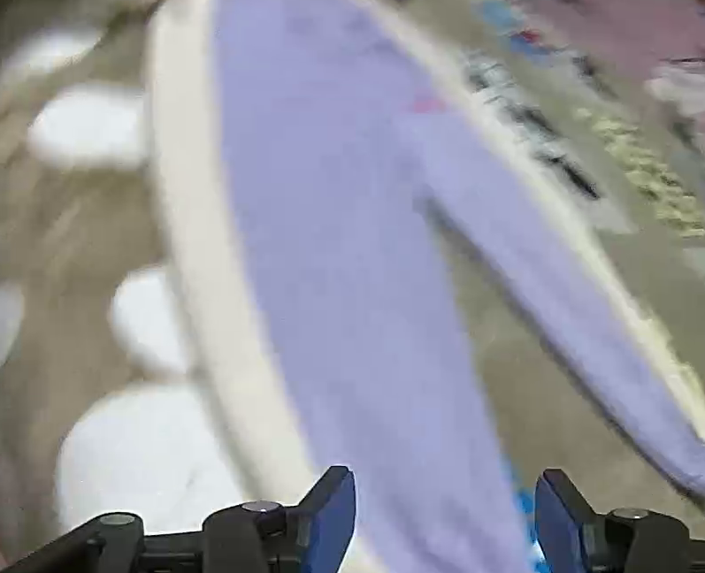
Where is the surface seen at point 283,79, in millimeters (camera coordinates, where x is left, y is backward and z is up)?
(50, -440, 143)

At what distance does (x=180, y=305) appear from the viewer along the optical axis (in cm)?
28.0

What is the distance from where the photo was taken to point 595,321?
1.526ft

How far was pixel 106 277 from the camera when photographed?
270mm

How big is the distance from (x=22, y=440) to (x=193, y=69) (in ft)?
0.844

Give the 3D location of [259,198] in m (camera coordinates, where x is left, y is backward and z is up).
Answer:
(0.050, -0.351, 0.047)

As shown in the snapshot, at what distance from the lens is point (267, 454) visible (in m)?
0.254

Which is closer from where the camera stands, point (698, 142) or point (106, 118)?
point (106, 118)

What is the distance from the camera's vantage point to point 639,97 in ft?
4.284

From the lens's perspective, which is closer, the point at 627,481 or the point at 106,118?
the point at 106,118

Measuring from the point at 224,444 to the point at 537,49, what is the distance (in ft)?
3.058

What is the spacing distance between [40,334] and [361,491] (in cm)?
14.5

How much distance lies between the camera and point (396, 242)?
0.392m

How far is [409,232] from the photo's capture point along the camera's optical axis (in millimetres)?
406

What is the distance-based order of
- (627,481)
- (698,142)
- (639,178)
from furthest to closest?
1. (698,142)
2. (639,178)
3. (627,481)

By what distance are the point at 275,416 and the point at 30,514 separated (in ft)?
0.356

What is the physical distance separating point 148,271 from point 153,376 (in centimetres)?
5.3

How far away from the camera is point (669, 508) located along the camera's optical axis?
0.375 m

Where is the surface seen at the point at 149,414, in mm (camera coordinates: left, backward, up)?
(78, -240, -47)

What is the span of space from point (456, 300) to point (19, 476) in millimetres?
265

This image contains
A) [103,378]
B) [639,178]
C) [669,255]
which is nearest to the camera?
[103,378]

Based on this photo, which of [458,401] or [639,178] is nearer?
[458,401]

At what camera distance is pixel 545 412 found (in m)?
0.369
